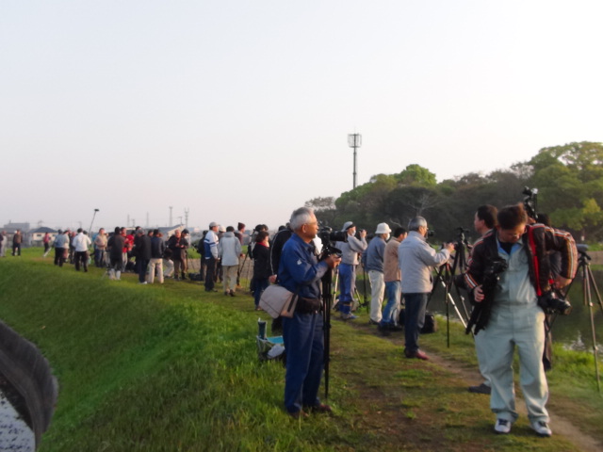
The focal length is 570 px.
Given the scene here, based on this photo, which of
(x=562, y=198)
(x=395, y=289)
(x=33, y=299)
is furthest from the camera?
(x=562, y=198)

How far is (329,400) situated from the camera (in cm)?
583

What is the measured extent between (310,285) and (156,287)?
12.8 m

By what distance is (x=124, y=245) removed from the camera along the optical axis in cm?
2044

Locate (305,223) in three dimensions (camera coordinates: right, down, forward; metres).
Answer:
(0.04, -0.02, 4.94)

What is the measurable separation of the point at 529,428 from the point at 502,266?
4.88 feet

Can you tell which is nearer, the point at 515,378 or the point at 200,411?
the point at 200,411

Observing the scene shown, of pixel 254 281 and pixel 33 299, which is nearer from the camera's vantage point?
pixel 254 281

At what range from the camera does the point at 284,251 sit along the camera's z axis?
16.3 ft

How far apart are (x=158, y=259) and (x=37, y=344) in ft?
15.0

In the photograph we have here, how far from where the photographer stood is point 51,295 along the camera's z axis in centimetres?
1855

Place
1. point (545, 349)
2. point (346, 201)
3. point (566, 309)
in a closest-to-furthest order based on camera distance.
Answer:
point (566, 309)
point (545, 349)
point (346, 201)

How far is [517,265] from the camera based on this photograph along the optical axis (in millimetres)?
4852

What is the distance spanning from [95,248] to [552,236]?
24.0 metres

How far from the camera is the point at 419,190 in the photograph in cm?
5412

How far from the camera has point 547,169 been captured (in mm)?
42469

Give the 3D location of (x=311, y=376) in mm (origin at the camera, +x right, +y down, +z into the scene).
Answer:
(89, 1352, 5145)

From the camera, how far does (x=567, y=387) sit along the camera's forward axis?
6.56 meters

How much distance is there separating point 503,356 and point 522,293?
0.56 m

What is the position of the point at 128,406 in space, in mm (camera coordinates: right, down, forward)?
(-2115, 2207, 6992)

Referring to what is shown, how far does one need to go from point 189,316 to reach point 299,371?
21.1ft

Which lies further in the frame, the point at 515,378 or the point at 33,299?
the point at 33,299

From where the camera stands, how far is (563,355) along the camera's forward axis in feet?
26.7
